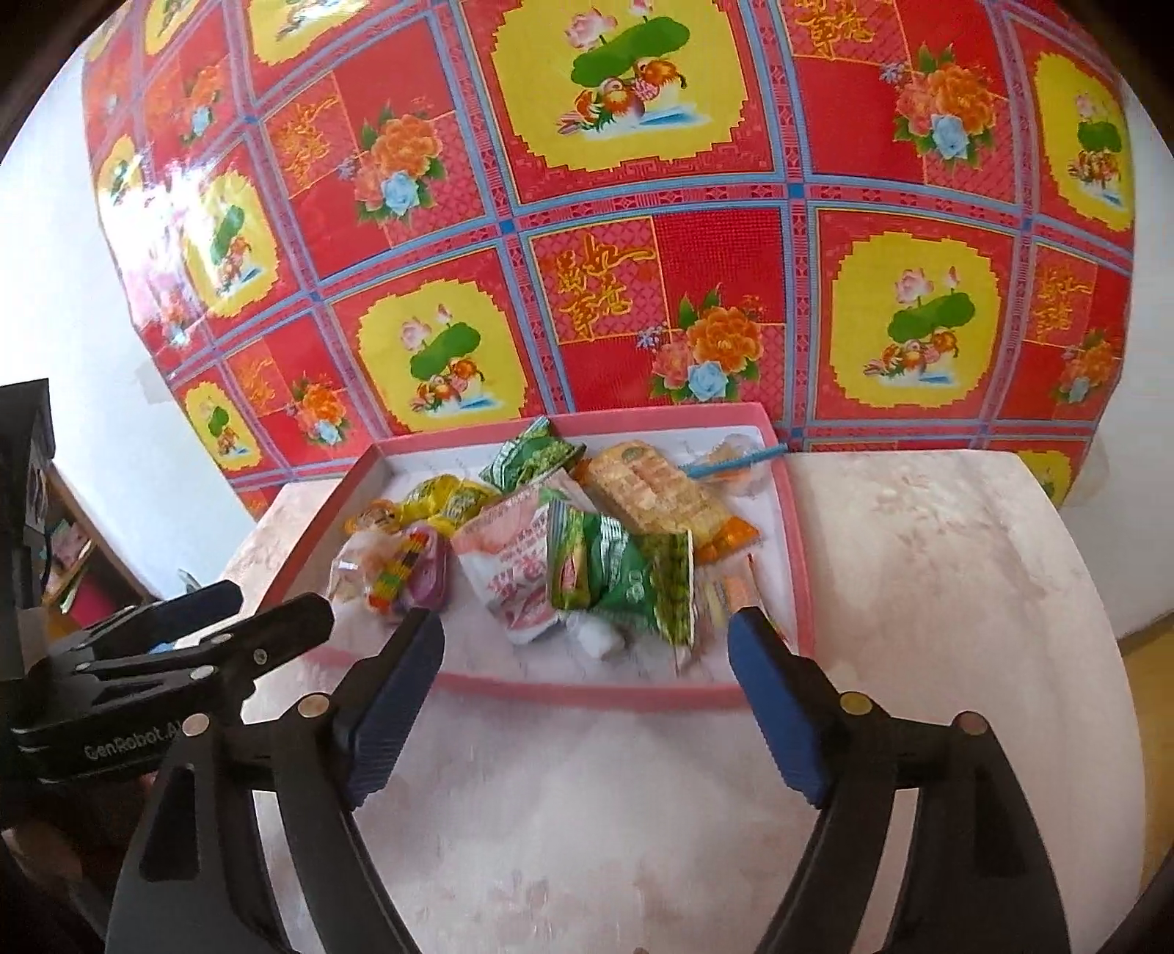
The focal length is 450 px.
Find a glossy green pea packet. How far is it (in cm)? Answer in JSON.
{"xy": [633, 581], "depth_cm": 16.1}
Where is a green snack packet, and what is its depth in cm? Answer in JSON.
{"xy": [536, 452], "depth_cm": 25.8}
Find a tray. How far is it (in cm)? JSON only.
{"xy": [548, 671], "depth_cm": 18.5}
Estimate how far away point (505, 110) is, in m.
0.16
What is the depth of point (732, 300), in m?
0.21
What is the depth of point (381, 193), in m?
0.19
